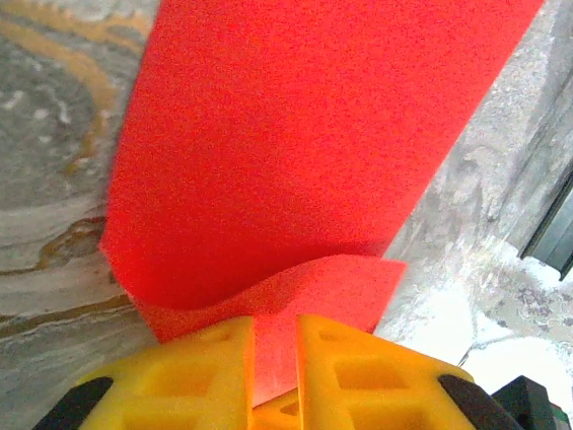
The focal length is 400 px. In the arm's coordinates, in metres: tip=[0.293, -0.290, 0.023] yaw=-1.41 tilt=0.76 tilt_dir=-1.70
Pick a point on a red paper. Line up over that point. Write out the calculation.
Red paper: at (313, 77)
Where the gripper would land: (263, 327)
Gap right in the picture ≈ 0.013 m
Gap up in the picture ≈ 0.059 m
Picture right, in the arm's axes = (cos(yaw), sin(yaw)) = (cos(-1.41), sin(-1.41)) = (0.160, -0.987)
Picture up, in the arm's axes = (-sin(yaw), cos(yaw)) = (0.987, 0.160)
Move = gap right · picture right + gap up · picture up = 0.013 · (0.160, -0.987) + 0.059 · (0.987, 0.160) = (0.060, -0.003) m
Goal = tip + move = (0.293, -0.290) + (0.060, -0.003) = (0.353, -0.293) m
Distance to move = √(0.060² + (-0.003)²) = 0.060 m
Lined up to begin with (within 0.02 m)? 0.060 ≥ 0.02, so no
